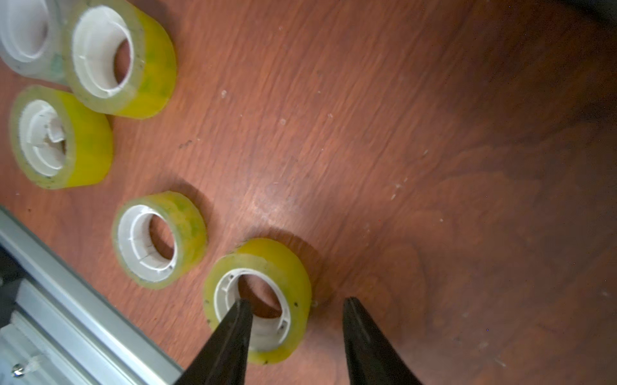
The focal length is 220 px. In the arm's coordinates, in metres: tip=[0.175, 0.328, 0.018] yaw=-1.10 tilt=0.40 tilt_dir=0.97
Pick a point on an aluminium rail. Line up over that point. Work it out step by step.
Aluminium rail: pixel (67, 284)
Spot straight below the gripper: (302, 313)
Offset right in the image ≈ -0.162 m
Offset up in the image ≈ -0.013 m (measured in the arm's xy plane; from this camera angle, the point appears above the landing spot)
Image right, in the arm's axes = (cos(yaw), sin(yaw)) = (cos(-1.10), sin(-1.10)) = (0.454, -0.891)
Image up, in the arm's axes = (-sin(yaw), cos(yaw)) = (0.891, 0.454)
Move = offset right * image right + offset up * image up = -0.162 * (0.454, -0.891) + (-0.013) * (0.891, 0.454) = (-0.085, 0.138) m
New position = tip + move = (0.175, 0.328) + (-0.085, 0.138) = (0.090, 0.466) m
Length of the move = sqrt((-0.085)^2 + 0.138^2) = 0.162 m
Lined up to begin with (within 0.02 m)? 0.162 >= 0.02, so no
